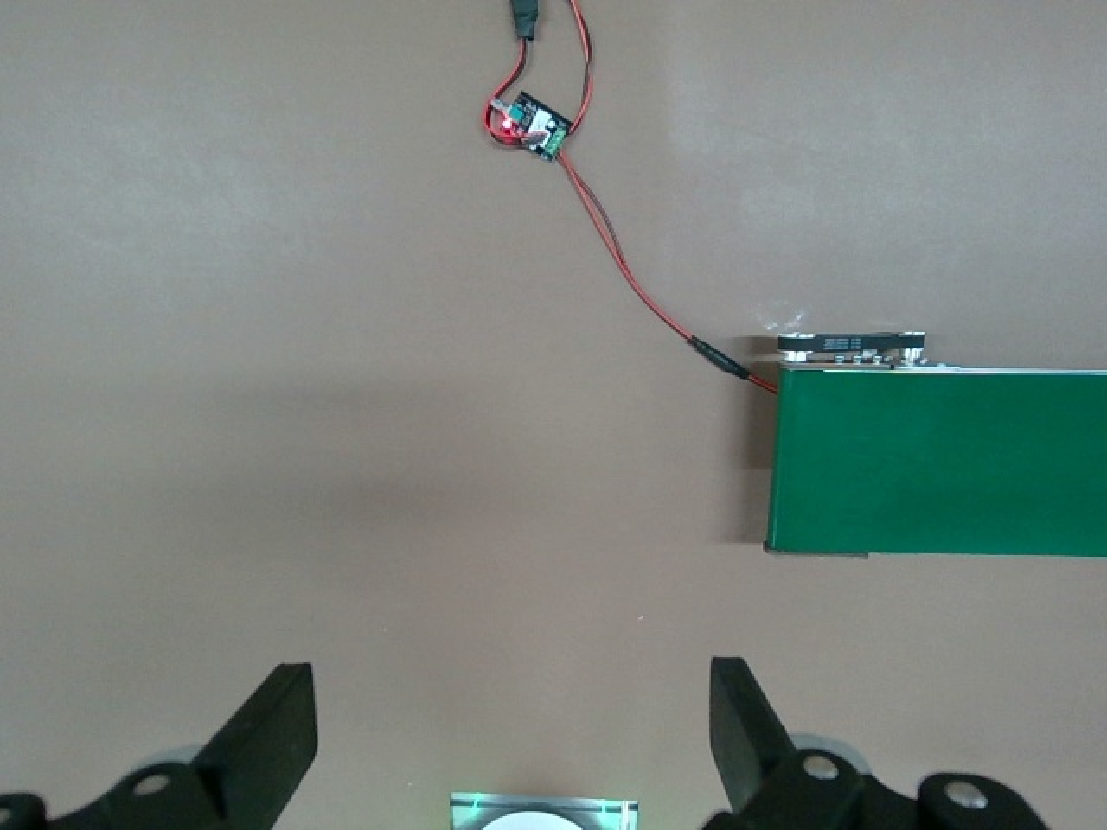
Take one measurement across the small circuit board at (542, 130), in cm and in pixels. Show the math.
Actual span ≈ 4.8 cm
Opposite edges: (510, 109), (561, 143)
Apparent span = √((561 - 510)² + (143 - 109)²) = 61 px
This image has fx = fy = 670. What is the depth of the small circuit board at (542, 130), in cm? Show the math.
Distance = focal length × actual span / apparent span = 670 × 4.8 / 61 = 52.7 cm
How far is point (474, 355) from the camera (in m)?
0.590
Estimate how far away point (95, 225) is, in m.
0.579
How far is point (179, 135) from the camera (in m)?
0.559
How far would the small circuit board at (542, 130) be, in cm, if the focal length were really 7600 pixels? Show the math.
Distance = focal length × actual span / apparent span = 7600 × 4.8 / 61 = 598.0 cm
